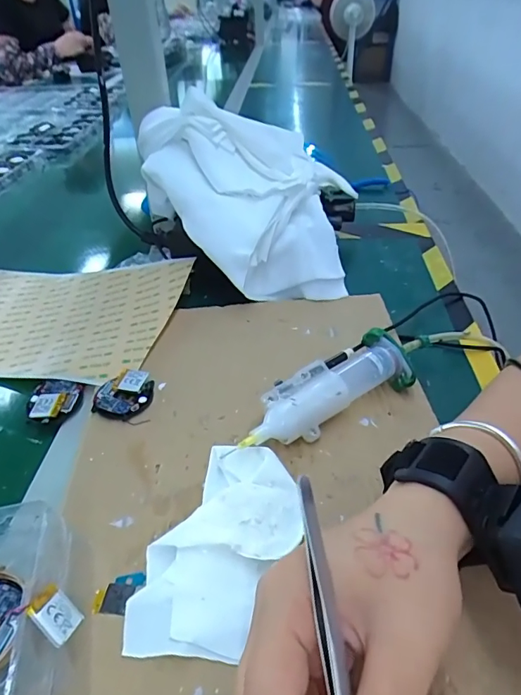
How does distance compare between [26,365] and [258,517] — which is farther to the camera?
[26,365]

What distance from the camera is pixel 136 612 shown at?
0.231 m

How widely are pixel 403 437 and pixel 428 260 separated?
273mm

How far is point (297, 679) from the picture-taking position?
6.25 inches

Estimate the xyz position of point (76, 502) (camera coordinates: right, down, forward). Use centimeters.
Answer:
(-11.3, 9.4, 28.5)

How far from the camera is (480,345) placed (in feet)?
1.298

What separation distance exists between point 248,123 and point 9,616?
18.93 inches

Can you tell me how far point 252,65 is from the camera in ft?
8.077

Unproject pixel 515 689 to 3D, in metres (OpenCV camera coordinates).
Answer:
(0.113, 0.152, 0.208)

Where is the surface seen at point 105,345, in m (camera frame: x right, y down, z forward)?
(-0.134, -0.002, 0.405)

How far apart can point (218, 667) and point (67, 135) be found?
42.33 inches

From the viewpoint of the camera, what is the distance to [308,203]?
45.3 centimetres

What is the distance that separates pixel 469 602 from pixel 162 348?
0.916 feet

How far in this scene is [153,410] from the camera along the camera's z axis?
34.2 cm

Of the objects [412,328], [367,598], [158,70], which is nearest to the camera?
[367,598]

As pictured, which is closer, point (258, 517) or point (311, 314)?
point (258, 517)

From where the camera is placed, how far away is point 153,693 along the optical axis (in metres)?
0.211

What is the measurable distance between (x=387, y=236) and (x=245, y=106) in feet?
4.306

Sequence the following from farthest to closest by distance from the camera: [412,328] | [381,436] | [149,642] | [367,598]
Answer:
[412,328] > [381,436] > [149,642] > [367,598]

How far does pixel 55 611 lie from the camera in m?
0.208

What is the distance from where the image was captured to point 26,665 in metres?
0.214

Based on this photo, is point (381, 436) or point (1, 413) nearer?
point (381, 436)

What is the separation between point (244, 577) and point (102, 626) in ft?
0.244
